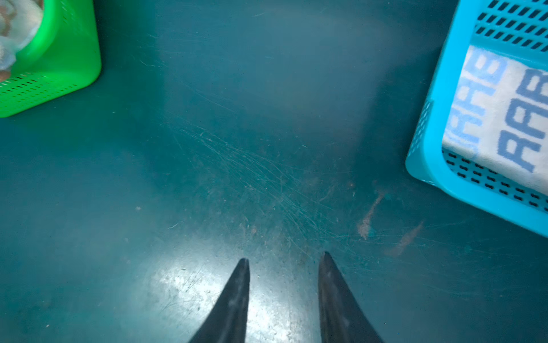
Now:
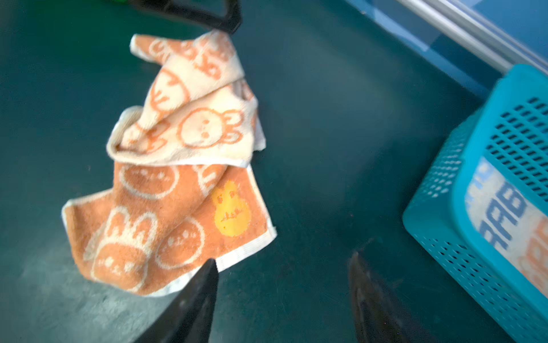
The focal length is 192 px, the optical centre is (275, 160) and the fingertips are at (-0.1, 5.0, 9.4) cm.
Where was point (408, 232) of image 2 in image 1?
[415, 178]
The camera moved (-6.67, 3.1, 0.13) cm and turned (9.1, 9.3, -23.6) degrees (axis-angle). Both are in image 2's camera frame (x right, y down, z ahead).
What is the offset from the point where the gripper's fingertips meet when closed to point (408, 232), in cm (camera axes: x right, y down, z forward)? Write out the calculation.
Same point in image 1: (415, 178)
Lens distortion: small
Corrected for the turn = (415, 178) rotated by (-9.1, -9.3, 23.6) degrees = (355, 252)
Disparity in x = 355 - 408 = -53 px
Pixels from centre = 355 - 275 = 80 px
Depth = (focal length × move right - pixels from centre × move ahead) / disparity = (192 × (-6.67) - 80 × 0.13) / (-53) = (-1280.64 - 10.4) / (-53) = -1291.04 / (-53) = 24.4 cm
Right of the camera ≈ 17.0 cm
Down from the camera ≈ 8.5 cm
From the fingertips = (right, down, depth) - fingertips = (17.0, 8.5, 24.4) - (-0.1, 5.0, 9.4) = (17.1, 3.5, 15.0) cm
Between the fingers? no
